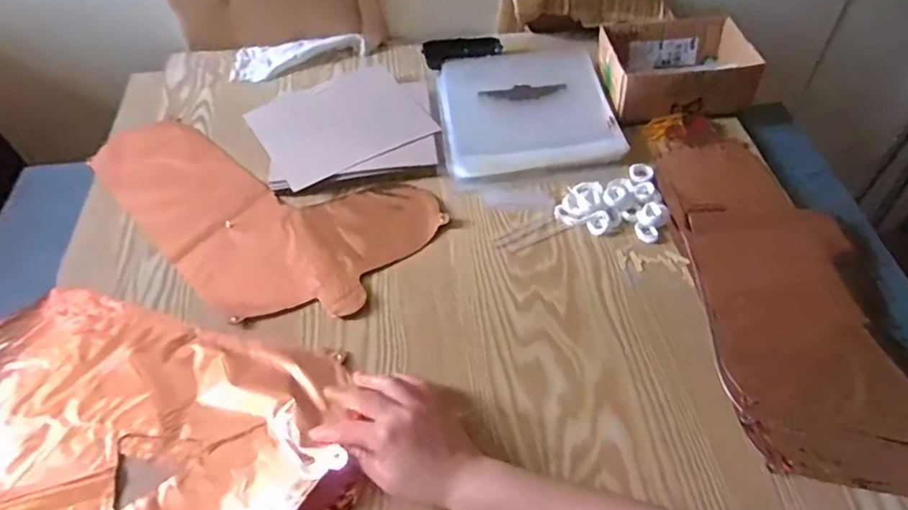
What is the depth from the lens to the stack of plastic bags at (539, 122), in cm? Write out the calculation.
Edges: (442, 129), (612, 109)
True size across the view ≈ 22.3 cm
Size in the image = sqrt((612 - 442)^2 + (129 - 109)^2) = 171 px
Focal length ≈ 560 px
Distance from the camera = focal length * true size / size in the image = 560 * 22.3 / 171 = 73.0 cm
